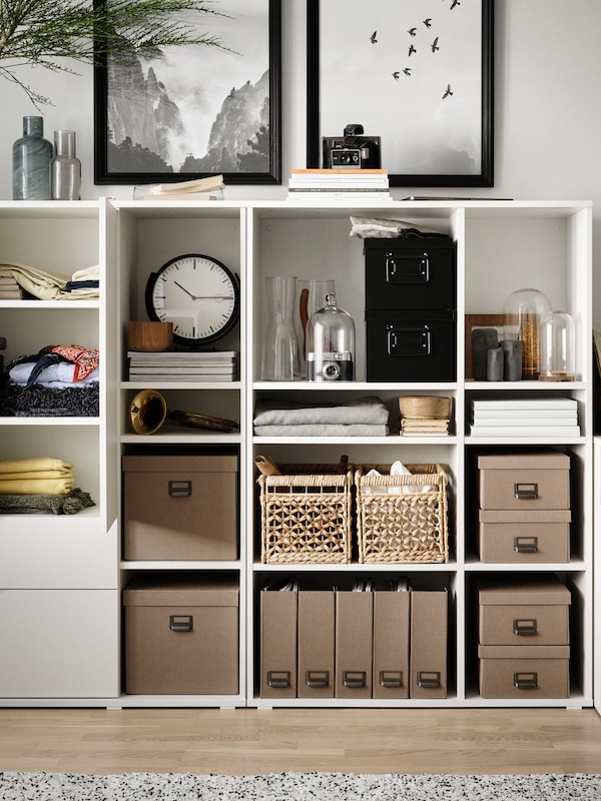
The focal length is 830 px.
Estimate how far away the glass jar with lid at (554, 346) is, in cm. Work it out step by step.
Endpoints: (557, 311), (557, 381)
Actual size ~ 22.9 cm
Size in the image = 381 - 311 = 70 px
Depth = focal length * actual size / size in the image = 830 * 22.9 / 70 = 271.5 cm
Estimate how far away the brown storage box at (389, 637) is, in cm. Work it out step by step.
Endpoints: (391, 590), (391, 699)
Actual size ~ 34.4 cm
Size in the image = 699 - 590 = 109 px
Depth = focal length * actual size / size in the image = 830 * 34.4 / 109 = 261.9 cm
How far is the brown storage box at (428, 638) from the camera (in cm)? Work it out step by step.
Endpoints: (429, 590), (428, 699)
Actual size ~ 34.4 cm
Size in the image = sqrt((429 - 428)**2 + (699 - 590)**2) = 109 px
Depth = focal length * actual size / size in the image = 830 * 34.4 / 109 = 261.9 cm
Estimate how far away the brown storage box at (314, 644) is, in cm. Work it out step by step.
Endpoints: (316, 590), (316, 698)
Actual size ~ 34.3 cm
Size in the image = 698 - 590 = 108 px
Depth = focal length * actual size / size in the image = 830 * 34.3 / 108 = 263.6 cm
